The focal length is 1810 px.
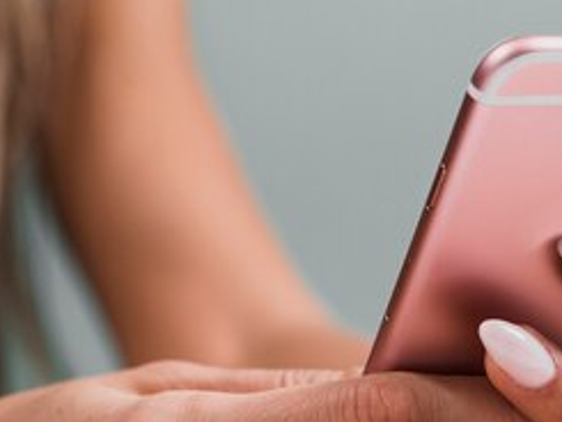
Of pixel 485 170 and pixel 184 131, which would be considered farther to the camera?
pixel 184 131

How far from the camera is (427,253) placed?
486 millimetres

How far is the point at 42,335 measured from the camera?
1240 millimetres

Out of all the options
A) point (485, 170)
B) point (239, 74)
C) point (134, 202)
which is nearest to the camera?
point (485, 170)

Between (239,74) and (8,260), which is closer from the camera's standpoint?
(8,260)

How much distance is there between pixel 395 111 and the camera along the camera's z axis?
193cm

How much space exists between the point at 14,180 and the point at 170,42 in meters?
0.15

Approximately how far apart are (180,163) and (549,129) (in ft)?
2.44

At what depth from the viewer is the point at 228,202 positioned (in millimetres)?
1182

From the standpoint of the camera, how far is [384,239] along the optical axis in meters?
1.91

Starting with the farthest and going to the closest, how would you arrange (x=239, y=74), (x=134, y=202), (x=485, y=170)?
1. (x=239, y=74)
2. (x=134, y=202)
3. (x=485, y=170)

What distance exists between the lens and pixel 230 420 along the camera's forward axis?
496mm

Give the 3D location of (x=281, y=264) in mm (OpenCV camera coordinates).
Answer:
(0, 34, 1141)

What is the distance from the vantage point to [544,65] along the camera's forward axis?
0.46 metres

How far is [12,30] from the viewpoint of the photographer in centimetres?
121

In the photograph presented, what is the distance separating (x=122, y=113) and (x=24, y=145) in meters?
0.08

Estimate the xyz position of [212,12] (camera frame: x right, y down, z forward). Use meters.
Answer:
(-0.07, -0.21, 1.88)

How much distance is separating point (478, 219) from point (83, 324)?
54.0 inches

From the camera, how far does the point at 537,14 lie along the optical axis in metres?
1.95

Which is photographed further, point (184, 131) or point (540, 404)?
point (184, 131)

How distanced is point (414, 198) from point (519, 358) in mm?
1453

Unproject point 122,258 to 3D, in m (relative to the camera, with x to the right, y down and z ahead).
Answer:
(-0.11, 0.03, 1.21)

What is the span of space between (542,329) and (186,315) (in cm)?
64
